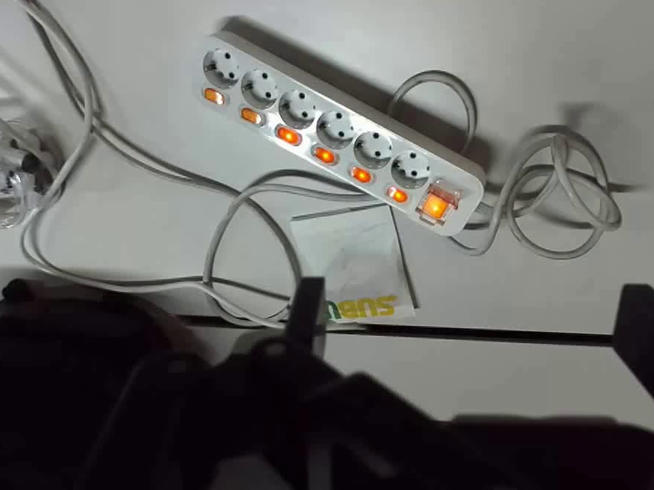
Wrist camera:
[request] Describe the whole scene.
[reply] A power strip lies at an angle on a light tabletop, with grey cables looping around it on both sides. A flat piece of paper or packet with printed lettering sits just below the strip, and something clear and crumpled is at the left edge. The lower part of the view is mostly hidden by dark, out-of-focus shapes, including parts of the gripper.
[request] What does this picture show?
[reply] A long socket strip with lit switches lies on a pale surface among loose cables, with dark, blurry gripper parts in the foreground.
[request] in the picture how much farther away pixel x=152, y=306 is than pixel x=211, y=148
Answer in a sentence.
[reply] Along the depth axis, pixel x=152, y=306 lies beyond pixel x=211, y=148 by 156 mm.
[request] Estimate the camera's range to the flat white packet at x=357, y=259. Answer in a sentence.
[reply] From where the picture was taken, the flat white packet at x=357, y=259 is about 658 mm away.
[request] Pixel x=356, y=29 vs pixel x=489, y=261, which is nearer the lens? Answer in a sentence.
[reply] Weighing pixel x=356, y=29 against pixel x=489, y=261 for camera distance, the nearer is pixel x=356, y=29.
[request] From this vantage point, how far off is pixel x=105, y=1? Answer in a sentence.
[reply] In this image, the depth of pixel x=105, y=1 is roughly 580 mm.
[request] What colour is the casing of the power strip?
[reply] White
